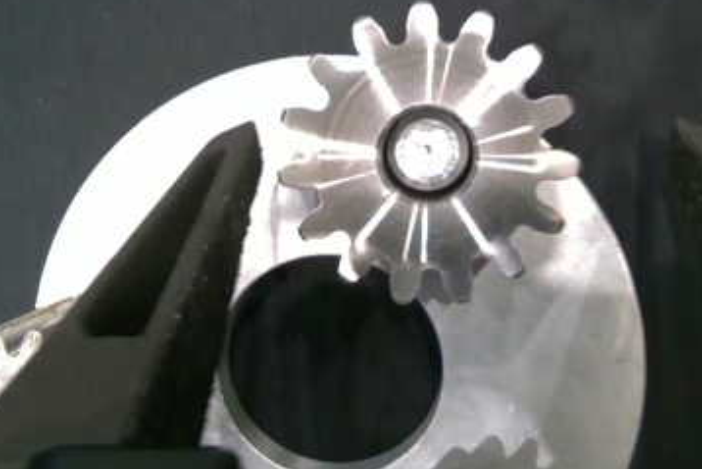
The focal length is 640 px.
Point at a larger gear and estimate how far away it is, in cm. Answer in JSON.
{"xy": [424, 161], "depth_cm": 10.5}
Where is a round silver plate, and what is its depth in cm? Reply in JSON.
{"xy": [534, 420], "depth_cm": 13.7}
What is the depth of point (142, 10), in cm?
14.8
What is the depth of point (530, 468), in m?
0.137
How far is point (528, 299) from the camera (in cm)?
13.6
